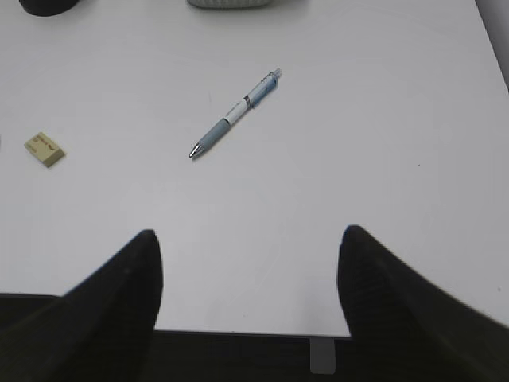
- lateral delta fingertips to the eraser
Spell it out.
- Left: nineteen centimetres.
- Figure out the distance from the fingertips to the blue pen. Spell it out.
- Twenty-nine centimetres.
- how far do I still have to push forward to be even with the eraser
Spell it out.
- Twenty-six centimetres.
